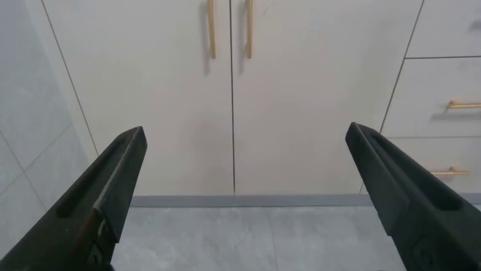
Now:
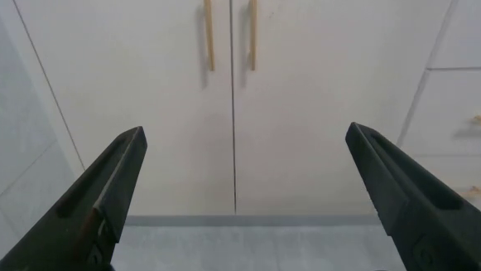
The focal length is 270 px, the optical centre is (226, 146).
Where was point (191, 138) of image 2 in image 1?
[194, 121]
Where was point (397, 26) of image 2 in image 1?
[376, 18]
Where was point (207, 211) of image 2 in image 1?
[208, 192]
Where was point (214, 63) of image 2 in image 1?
[215, 52]
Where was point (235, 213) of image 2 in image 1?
[234, 192]
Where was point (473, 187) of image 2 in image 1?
[451, 168]
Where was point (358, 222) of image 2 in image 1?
[348, 203]
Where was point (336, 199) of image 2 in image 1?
[327, 179]
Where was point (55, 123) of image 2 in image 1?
[71, 107]
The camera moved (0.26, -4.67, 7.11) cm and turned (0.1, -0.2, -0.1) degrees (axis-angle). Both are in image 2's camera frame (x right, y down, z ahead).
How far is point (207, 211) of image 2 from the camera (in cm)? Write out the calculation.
Same point in image 1: (208, 192)
Lens distortion: small
With the camera's turn undone = (208, 192) rotated by (-0.1, 0.2, 0.1) degrees = (209, 192)
Shift in y = 192 - 211 = -19 px
Pixels from centre = 192 - 146 = 46 px
Depth = (focal length · move down - pixels from centre · move ahead) / shift = (270 · (-4.67) - 46 · 7.11) / (-19) = (-1260.9 - 327.06) / (-19) = -1587.96 / (-19) = 83.6 cm
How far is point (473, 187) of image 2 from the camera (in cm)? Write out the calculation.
Same point in image 1: (451, 168)
Lens distortion: too large to triangulate
Estimated depth ≈ 75.5 cm
